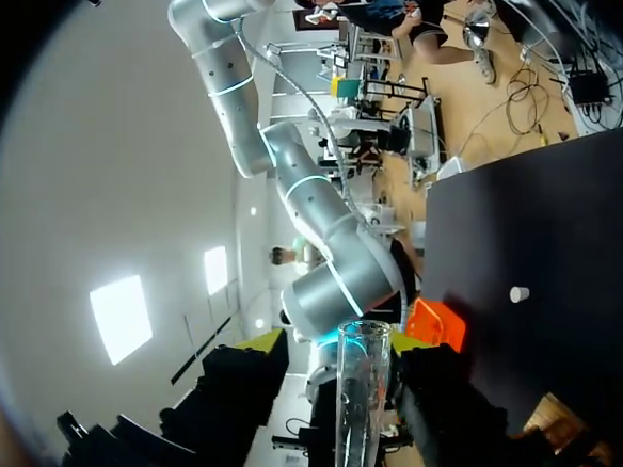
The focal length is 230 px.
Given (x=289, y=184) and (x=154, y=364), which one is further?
(x=154, y=364)

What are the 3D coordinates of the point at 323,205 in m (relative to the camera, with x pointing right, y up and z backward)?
(0.020, 0.047, -0.378)

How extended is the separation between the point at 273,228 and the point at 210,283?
8.827 ft

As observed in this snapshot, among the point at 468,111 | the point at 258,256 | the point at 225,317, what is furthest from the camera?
the point at 258,256

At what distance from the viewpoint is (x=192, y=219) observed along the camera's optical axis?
8.108 feet

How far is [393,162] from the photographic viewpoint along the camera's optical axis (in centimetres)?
340.7

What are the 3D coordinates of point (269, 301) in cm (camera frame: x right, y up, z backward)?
(-106.1, -166.1, -537.4)

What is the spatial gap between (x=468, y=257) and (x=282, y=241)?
5.036m

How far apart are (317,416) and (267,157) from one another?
1.500ft

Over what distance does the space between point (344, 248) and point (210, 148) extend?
10.132 ft

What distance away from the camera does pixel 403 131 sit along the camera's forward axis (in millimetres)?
1772

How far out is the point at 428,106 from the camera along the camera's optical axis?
1.700 metres

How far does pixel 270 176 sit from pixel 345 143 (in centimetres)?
201.0

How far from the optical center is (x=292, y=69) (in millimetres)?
5075

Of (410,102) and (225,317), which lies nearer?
(410,102)

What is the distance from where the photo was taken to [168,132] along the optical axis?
183.5 cm

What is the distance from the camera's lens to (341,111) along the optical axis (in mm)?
3525

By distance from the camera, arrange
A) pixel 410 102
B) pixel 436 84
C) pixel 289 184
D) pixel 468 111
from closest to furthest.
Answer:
pixel 289 184 → pixel 468 111 → pixel 436 84 → pixel 410 102

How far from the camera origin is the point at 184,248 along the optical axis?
2.283 metres

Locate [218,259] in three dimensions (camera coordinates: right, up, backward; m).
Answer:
(-1.336, -0.357, -3.028)

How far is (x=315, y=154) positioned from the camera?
16.868ft

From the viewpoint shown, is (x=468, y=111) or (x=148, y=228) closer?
(x=468, y=111)

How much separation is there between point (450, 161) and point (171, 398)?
10.700ft
